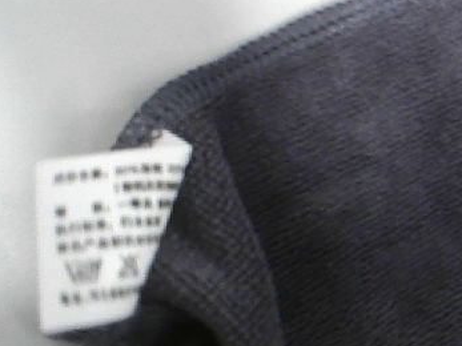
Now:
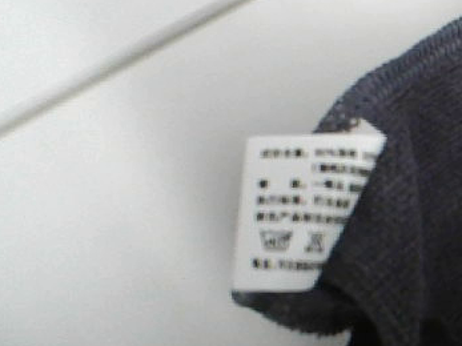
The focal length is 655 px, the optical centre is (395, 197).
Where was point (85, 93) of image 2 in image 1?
out of view
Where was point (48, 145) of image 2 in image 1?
out of view
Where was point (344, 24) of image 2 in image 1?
out of view
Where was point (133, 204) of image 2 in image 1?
out of view
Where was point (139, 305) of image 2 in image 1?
out of view
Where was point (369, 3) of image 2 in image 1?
out of view
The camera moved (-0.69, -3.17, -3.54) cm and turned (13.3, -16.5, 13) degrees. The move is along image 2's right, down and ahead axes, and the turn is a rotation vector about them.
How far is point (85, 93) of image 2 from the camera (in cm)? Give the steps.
Same point in image 1: out of view, so can't triangulate
Depth by eye ≈ 18.7 cm
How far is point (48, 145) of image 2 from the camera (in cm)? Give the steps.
Same point in image 1: out of view, so can't triangulate
Depth by eye ≈ 18.2 cm
